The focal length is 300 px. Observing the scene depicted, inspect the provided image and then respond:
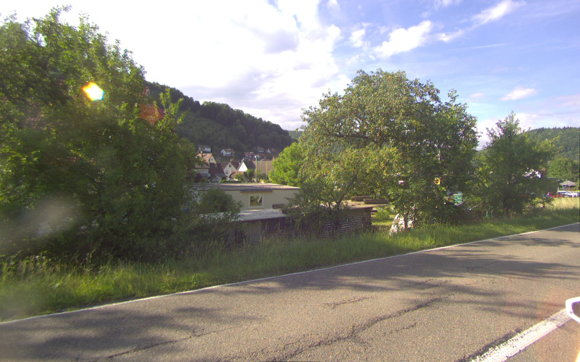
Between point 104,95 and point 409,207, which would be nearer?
point 104,95

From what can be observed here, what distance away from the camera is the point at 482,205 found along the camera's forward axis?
15.3 m

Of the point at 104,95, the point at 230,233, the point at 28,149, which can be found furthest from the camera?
the point at 230,233

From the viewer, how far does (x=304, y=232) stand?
9551mm

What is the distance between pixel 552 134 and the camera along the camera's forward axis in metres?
14.8

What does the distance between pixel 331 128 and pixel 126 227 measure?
8824 millimetres

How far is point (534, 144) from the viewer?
1492 cm

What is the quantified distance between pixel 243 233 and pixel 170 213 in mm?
2557

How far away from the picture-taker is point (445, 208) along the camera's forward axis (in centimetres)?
1102

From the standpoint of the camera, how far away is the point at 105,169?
539 centimetres

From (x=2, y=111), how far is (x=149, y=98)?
627 centimetres

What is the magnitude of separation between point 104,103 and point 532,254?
9.27m

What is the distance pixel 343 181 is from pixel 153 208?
522cm

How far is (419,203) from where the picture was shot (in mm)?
11301

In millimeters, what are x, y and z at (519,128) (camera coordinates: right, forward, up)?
(12624, 16523, 2940)

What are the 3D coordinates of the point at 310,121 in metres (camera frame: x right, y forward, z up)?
(0.72, 11.95, 2.38)

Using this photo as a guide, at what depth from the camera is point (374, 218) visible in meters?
20.6

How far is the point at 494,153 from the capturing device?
16391mm

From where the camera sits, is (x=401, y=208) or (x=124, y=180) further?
(x=401, y=208)

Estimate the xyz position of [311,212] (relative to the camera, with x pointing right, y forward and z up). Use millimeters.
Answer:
(542, 8475, -813)

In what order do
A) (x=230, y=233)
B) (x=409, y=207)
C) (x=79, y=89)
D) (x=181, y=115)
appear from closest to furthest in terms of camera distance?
(x=79, y=89), (x=181, y=115), (x=230, y=233), (x=409, y=207)

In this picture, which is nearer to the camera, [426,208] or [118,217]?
[118,217]

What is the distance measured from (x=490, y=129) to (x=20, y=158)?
62.6 ft
